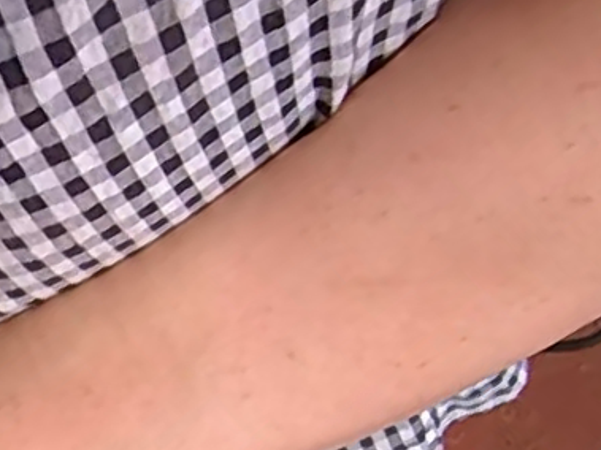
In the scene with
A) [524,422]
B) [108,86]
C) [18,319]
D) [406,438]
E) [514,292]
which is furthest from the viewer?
[524,422]

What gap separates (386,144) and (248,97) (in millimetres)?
24

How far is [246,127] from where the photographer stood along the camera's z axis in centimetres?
15.5

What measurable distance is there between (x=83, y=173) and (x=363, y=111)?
1.90 inches

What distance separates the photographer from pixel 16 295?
173mm

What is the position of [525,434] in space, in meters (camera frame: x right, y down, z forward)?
(0.126, 0.117, 0.498)

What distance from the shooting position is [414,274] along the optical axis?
158mm

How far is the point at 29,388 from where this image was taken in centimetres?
17.7

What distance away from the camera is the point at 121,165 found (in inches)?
5.74

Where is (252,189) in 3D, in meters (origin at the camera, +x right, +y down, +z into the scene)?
(-0.008, -0.006, 0.167)

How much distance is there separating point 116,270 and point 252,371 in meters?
0.03

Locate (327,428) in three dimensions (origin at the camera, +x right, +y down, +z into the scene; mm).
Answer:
(5, 38, 170)

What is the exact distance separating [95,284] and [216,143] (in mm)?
40

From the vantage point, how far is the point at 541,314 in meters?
0.16

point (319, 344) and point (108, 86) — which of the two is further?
point (319, 344)

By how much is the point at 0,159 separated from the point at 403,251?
65 millimetres

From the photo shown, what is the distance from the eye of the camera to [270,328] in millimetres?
164

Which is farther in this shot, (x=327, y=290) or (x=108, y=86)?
(x=327, y=290)

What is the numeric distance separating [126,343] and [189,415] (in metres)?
0.02

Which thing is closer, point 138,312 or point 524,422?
point 138,312

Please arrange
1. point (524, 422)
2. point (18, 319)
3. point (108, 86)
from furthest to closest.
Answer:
1. point (524, 422)
2. point (18, 319)
3. point (108, 86)

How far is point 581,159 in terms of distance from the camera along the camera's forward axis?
0.14 meters

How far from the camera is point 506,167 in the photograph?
0.15m
